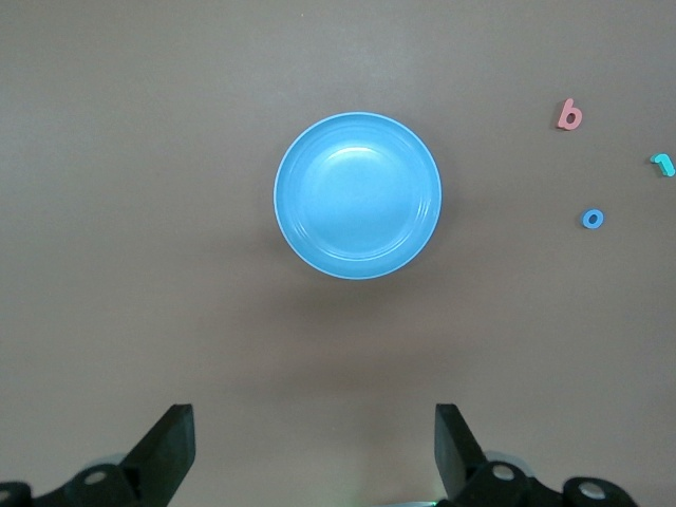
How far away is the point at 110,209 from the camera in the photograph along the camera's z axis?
0.51m

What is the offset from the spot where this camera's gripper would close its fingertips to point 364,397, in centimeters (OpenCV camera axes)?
(4.4, 13.7, 41.8)

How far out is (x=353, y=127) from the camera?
0.47m

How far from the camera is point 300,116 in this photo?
47.9cm

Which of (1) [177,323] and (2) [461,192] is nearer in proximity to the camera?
(2) [461,192]

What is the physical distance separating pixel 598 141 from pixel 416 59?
0.780ft

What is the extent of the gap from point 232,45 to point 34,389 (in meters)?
0.55

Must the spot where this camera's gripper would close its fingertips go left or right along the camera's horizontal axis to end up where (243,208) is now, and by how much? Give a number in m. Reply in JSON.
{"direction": "left", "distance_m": 0.111}

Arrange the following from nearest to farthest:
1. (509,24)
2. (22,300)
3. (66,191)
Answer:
(509,24) → (66,191) → (22,300)

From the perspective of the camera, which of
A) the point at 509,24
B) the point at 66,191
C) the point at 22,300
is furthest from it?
the point at 22,300

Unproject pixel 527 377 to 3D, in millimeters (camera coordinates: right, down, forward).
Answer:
(261, 168, 571)

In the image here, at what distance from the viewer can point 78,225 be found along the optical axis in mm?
518

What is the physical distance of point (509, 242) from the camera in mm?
519

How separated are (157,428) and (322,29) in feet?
1.47

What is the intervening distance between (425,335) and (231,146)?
1.141 ft

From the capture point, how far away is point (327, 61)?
0.46 m

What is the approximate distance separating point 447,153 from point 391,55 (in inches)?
5.08

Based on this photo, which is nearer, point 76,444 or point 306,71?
point 306,71

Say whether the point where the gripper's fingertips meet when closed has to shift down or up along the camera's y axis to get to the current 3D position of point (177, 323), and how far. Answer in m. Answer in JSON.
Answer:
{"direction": "down", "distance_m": 0.027}

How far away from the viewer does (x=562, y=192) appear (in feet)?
1.64

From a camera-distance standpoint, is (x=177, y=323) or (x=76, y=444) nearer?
(x=177, y=323)

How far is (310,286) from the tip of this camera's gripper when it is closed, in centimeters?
37.5

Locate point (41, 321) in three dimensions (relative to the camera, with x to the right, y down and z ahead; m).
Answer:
(-0.411, 0.087, 0.556)

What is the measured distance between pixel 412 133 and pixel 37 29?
43.5 cm

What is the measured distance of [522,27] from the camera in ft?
1.48

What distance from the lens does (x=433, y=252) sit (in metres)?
0.52

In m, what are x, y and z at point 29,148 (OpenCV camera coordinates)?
(-0.379, -0.133, 0.492)
